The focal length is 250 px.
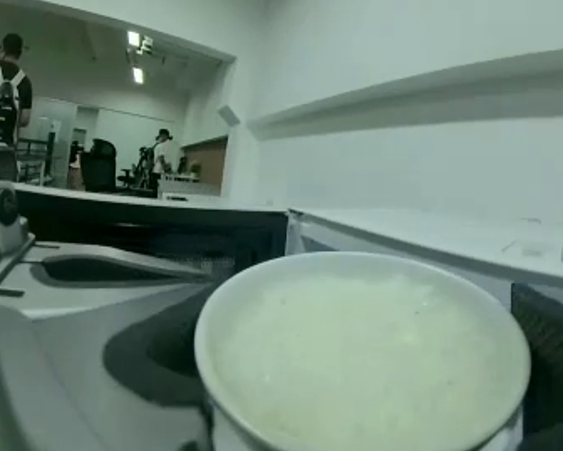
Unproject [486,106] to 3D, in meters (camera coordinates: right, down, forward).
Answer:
(0.662, -0.379, 0.582)

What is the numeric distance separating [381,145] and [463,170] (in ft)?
1.36

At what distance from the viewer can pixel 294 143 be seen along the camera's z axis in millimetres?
1694

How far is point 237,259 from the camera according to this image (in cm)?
30.0

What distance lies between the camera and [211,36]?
6.324 feet

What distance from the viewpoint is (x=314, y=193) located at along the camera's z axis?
149.2 cm

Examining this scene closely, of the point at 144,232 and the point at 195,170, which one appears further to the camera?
the point at 195,170

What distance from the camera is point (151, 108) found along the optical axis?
197.88 inches

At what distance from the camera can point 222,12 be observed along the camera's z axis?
1881mm

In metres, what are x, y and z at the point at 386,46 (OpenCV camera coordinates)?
(0.383, -0.719, 0.787)

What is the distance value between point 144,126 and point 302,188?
4914mm

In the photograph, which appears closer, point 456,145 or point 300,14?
point 456,145

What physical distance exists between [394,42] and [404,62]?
0.12m

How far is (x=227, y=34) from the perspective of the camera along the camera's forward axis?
1.96m

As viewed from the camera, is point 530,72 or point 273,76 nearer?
point 530,72

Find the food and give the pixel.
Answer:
[357,352]

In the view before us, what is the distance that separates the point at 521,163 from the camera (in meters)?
0.51

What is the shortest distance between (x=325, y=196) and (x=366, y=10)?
99.8 centimetres
